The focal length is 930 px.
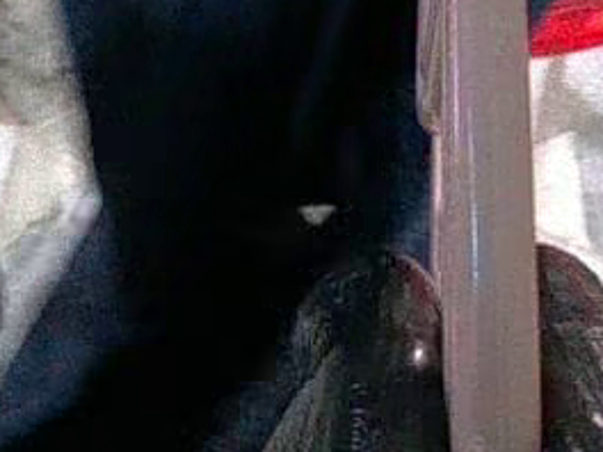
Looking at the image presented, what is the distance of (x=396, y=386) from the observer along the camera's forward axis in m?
0.068

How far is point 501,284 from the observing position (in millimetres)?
68

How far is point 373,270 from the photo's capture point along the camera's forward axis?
8.2cm

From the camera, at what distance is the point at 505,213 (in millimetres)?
70

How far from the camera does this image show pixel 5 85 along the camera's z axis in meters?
0.987

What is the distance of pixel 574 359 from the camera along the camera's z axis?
68 mm

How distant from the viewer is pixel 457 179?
0.072 metres

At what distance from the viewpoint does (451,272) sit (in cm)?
7.1

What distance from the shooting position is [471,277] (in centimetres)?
6.9
